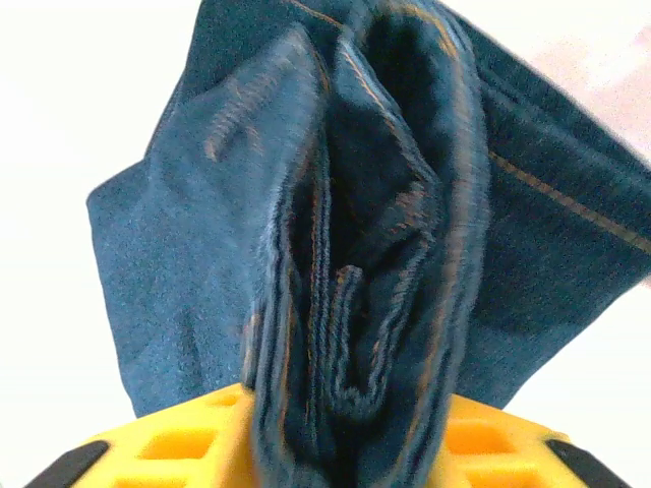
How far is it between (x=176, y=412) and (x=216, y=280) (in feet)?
0.420

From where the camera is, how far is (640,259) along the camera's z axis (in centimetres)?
11.8

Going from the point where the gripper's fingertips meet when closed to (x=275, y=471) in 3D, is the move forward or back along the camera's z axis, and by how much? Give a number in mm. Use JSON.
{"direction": "back", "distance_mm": 23}

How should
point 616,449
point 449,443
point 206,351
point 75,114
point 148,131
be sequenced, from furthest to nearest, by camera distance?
point 75,114 → point 148,131 → point 206,351 → point 616,449 → point 449,443

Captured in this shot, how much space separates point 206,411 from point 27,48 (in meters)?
0.360

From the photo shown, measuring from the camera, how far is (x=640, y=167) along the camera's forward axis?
0.121 meters

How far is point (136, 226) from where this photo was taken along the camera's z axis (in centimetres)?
23.2

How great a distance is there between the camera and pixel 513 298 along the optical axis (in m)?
0.130

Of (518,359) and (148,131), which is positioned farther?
(148,131)

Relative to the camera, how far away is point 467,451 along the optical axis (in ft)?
0.235

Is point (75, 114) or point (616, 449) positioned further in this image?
point (75, 114)

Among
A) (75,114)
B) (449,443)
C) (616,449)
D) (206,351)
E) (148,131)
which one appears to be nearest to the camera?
(449,443)

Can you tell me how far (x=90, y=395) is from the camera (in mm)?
314

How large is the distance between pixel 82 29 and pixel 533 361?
1.275 ft

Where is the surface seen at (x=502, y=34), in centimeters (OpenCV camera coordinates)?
(6.8, -8.2, 15.1)

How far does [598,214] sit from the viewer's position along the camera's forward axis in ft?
0.397

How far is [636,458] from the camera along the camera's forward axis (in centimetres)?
12.1

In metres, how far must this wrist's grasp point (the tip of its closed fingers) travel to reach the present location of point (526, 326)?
0.076

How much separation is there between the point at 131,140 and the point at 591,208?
30.0cm

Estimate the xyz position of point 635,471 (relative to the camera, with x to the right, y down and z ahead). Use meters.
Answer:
(0.094, 0.068, 0.121)

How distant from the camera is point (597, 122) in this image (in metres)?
0.130

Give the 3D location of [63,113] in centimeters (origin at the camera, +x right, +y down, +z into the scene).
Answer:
(-23.6, -12.2, 35.7)

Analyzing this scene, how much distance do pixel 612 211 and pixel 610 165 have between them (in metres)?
0.014

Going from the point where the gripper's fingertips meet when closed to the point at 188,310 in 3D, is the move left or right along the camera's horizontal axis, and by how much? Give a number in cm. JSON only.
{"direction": "left", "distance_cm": 7.2}

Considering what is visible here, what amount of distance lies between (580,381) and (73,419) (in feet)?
1.201

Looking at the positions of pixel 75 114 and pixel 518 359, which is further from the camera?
pixel 75 114

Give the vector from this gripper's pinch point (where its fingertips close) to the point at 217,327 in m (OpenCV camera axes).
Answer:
(-0.054, 0.004, 0.103)
